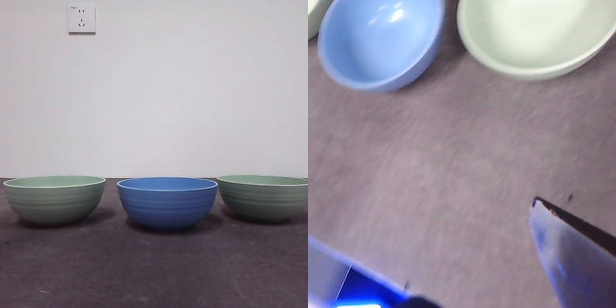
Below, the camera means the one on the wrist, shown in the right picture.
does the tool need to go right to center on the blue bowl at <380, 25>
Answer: No.
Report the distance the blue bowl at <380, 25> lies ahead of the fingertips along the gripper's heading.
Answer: 32.1 cm.
